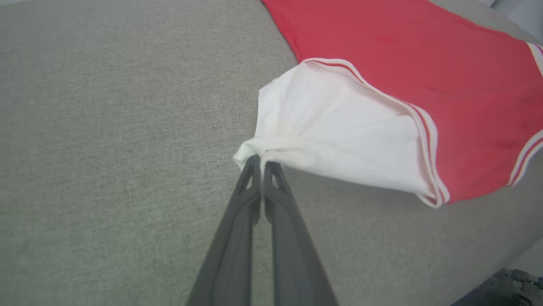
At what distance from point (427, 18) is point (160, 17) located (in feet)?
1.367

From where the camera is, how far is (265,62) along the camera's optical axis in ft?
0.718

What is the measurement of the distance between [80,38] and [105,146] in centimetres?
15.7

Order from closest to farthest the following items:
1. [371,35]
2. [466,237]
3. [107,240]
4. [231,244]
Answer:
[231,244] < [107,240] < [466,237] < [371,35]

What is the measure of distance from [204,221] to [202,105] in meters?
0.097

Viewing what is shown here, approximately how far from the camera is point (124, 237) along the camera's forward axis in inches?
5.19

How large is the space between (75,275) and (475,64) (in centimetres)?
48.8

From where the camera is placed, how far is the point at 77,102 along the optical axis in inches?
6.78

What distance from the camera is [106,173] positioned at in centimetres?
14.7

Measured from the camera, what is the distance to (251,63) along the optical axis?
0.216 metres

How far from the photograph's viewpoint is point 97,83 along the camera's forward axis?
18.4cm

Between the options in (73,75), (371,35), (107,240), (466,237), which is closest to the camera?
(107,240)

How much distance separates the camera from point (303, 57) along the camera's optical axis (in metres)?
0.229

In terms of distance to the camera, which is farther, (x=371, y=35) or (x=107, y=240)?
(x=371, y=35)

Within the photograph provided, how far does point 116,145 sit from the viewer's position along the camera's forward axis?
157mm

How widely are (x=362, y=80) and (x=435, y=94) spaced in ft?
0.335

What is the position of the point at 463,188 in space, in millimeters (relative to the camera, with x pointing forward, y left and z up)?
(176, -170, -37)

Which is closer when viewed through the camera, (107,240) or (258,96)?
(107,240)

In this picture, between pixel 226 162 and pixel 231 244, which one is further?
pixel 226 162

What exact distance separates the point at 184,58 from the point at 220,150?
115 millimetres

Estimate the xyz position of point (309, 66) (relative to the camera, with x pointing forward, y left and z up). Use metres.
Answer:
(0.207, -0.039, 0.081)

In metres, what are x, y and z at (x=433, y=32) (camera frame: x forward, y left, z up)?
(0.317, -0.258, 0.181)

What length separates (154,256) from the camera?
0.426 feet
